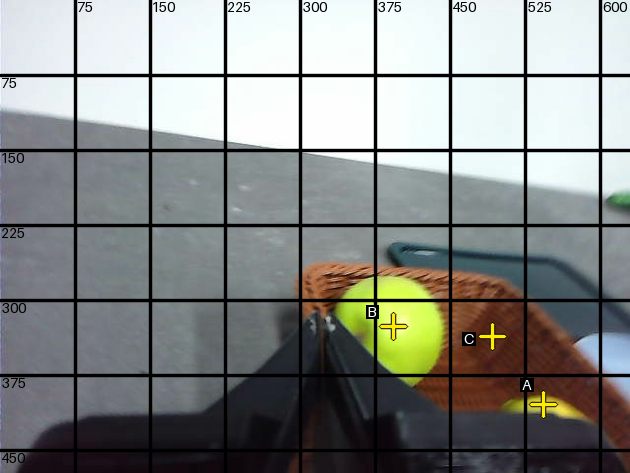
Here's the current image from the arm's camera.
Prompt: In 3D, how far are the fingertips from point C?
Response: I estimate 27.8 cm.

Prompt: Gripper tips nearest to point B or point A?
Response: I'd say point B.

